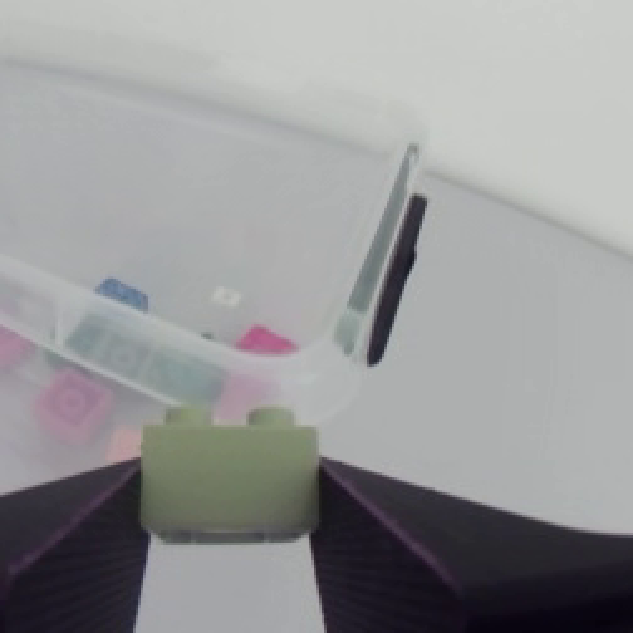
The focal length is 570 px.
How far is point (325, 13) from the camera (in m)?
0.492
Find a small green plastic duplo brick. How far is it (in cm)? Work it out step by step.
Position in the image: (229, 473)
Edges: (229, 428), (229, 541)
Size in pixels = 541 - 428 = 113 px
True size: about 2.0 cm
Depth = focal length * true size / size in pixels = 570 * 2.0 / 113 = 10.1 cm
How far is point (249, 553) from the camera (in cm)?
27.3
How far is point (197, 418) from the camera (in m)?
0.102
